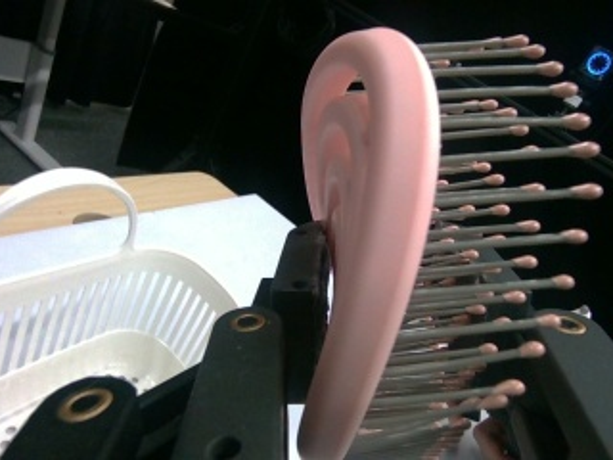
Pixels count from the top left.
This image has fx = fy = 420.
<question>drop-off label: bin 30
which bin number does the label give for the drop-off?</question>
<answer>bin 30</answer>
<question>quick check: point (575, 77) or point (85, 161) closer to cam? Reply in plain English.</question>
<answer>Depth-wise, of point (575, 77) and point (85, 161), the nearer is point (575, 77).</answer>
<question>For the point at (217, 230) and the pink hairbrush at (370, 219), how much farther from the camera is the first? Reply in plain English.</question>
<answer>The front-to-back separation from the pink hairbrush at (370, 219) back to the point at (217, 230) is 47.0 centimeters.</answer>
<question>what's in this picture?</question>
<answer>a close-up of a pink hairbrush held in a black robot gripper, with a white plastic basket off to the left.</answer>
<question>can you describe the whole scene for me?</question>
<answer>a black gripper is holding a pink hairbrush with grey, pink-tipped bristles up close to the camera. to the left there's a white slotted plastic basket with a handle, near a white surface with a wooden edge behind it. the background is mostly dark, with a glowing blue ring light at the upper right.</answer>
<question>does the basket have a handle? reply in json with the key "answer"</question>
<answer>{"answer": "yes"}</answer>
